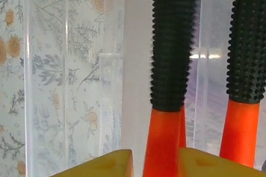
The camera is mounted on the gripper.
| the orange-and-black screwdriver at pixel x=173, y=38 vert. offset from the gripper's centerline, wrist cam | up: 3.7 centimetres |
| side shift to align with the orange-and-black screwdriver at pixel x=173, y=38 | right: 0.5 centimetres |
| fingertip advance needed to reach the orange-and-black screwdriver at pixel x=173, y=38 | 1.5 centimetres |
